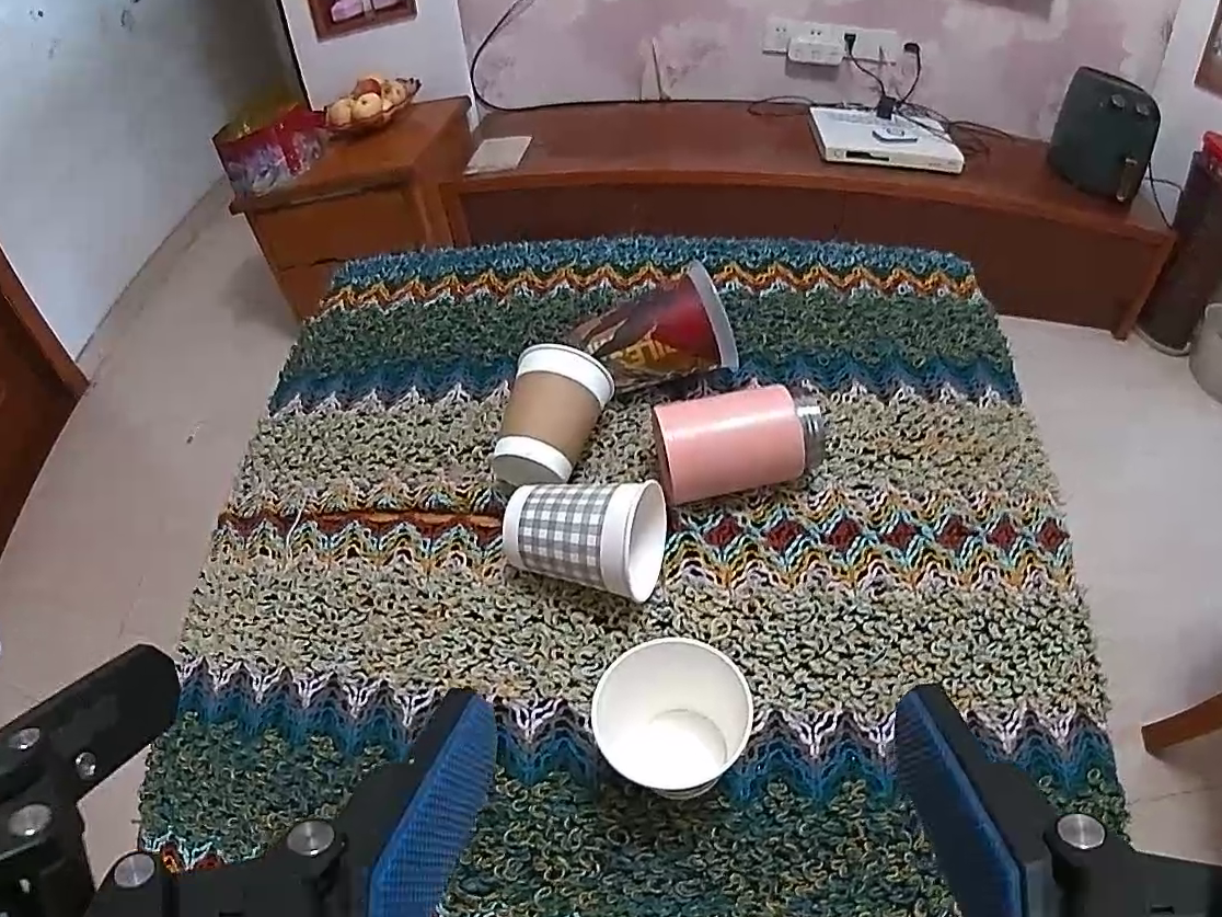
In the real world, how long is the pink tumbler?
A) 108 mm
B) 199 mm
A
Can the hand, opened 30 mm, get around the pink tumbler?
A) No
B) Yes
A
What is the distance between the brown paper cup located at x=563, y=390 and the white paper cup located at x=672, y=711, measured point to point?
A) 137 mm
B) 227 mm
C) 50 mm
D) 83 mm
B
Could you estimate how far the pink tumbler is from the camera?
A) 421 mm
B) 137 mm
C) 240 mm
A
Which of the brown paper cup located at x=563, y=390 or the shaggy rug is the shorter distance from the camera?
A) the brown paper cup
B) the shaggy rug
B
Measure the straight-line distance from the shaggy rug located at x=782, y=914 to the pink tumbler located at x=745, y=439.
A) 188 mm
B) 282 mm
B
